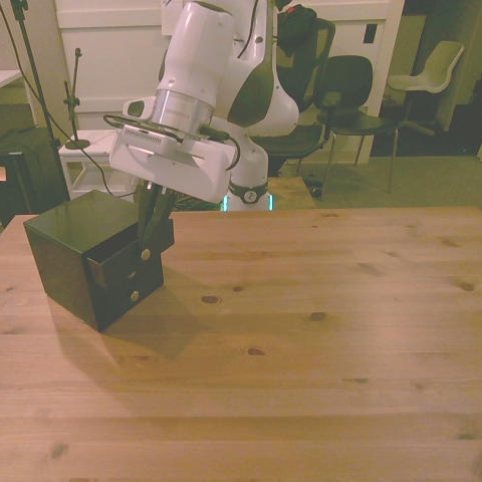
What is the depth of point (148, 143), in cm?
57.8
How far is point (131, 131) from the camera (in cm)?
58.6
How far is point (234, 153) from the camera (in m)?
0.521
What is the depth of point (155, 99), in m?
0.544
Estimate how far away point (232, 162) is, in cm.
52.3
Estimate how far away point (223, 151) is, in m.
0.522
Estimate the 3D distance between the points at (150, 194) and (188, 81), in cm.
16.5
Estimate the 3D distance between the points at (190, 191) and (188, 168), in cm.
3.2
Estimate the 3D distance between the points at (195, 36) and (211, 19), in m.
0.030
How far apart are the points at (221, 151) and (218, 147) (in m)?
0.008
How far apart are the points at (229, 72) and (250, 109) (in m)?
0.063
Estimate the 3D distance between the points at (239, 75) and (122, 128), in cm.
19.4
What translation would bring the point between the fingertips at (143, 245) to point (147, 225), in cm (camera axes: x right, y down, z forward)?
0.8, -3.0, -1.7
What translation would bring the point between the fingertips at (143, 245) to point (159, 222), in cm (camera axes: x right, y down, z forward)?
2.6, -3.5, -1.4
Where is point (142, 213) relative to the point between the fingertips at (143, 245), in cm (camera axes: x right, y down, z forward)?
0.0, -4.8, -1.2
